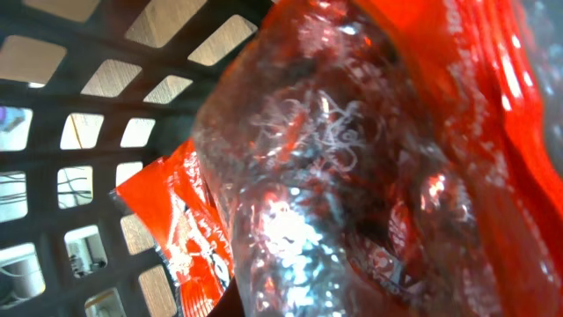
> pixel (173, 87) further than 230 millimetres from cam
No
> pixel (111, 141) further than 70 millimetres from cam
Yes
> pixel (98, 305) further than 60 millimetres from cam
Yes
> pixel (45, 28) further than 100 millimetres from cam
No
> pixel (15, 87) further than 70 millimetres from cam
Yes
